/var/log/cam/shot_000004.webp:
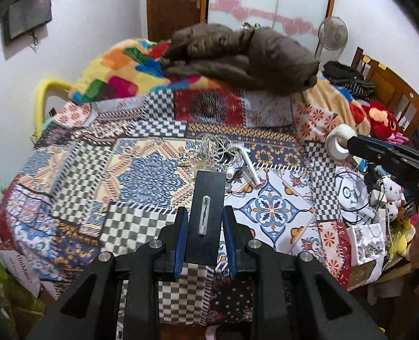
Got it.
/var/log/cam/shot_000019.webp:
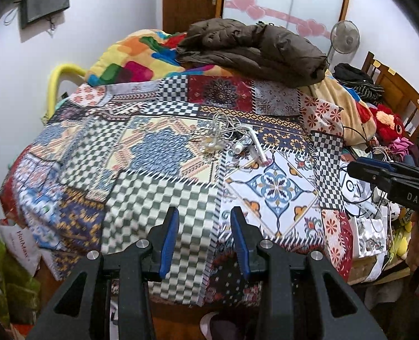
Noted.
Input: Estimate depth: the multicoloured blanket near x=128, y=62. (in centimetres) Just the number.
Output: 53.0
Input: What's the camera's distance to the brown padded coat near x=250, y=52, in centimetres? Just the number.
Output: 41.0
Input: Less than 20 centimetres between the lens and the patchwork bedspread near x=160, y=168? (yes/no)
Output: No
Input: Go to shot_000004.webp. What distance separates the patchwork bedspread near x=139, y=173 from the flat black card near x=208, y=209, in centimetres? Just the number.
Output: 24.2
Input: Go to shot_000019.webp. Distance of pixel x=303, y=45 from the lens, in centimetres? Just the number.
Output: 30.9
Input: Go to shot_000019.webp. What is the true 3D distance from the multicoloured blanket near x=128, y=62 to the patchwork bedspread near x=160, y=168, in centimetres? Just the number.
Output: 53.7
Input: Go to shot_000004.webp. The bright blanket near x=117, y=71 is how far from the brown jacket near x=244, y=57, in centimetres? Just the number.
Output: 48.3
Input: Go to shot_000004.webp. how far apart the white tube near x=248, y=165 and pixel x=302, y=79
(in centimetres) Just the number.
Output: 25.2
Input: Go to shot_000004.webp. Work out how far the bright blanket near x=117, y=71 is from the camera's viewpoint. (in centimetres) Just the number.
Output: 51.6
